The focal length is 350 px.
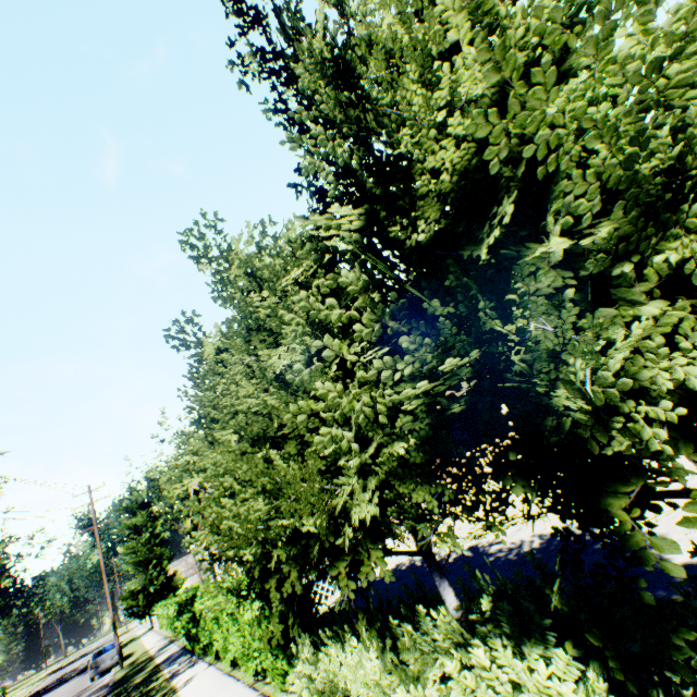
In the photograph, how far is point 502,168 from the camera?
2014mm

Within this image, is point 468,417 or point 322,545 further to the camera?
point 468,417

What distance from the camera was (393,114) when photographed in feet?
9.86

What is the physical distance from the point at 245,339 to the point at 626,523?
4.81m

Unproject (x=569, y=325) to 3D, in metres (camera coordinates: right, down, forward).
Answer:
(0.96, -0.10, 1.52)

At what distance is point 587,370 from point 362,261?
1.66 meters

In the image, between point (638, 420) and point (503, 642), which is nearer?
point (638, 420)

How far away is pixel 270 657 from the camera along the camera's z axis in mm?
7453

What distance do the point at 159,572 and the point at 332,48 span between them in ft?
177

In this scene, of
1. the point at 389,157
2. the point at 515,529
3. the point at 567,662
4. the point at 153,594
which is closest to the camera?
the point at 389,157

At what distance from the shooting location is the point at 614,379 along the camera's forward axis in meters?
1.78

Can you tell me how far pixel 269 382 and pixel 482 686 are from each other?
11.4ft

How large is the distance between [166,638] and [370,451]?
31.9 meters

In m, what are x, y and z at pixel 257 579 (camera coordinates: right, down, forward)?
(-1.60, 4.07, 6.13)

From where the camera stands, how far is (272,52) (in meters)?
3.30

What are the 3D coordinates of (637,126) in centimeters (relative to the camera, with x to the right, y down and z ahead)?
(118, -90, 142)

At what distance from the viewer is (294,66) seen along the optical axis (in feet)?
5.80

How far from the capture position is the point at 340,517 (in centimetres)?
382

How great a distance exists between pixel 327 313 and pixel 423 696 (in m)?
3.70

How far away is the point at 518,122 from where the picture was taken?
1.38m

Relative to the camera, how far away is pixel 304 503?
137 inches

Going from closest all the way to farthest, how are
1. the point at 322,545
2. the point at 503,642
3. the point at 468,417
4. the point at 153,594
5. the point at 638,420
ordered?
1. the point at 638,420
2. the point at 503,642
3. the point at 322,545
4. the point at 468,417
5. the point at 153,594
